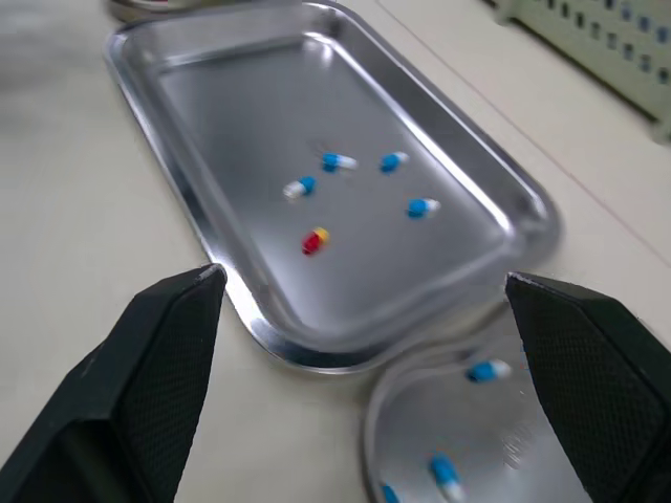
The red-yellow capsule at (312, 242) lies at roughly 25 centimeters from the camera.
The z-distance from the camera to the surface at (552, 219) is 27 centimeters.
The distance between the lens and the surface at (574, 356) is 7 centimeters.
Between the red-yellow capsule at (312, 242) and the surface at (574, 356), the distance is 19 centimeters.
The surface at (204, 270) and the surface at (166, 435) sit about 4 centimeters from each other.
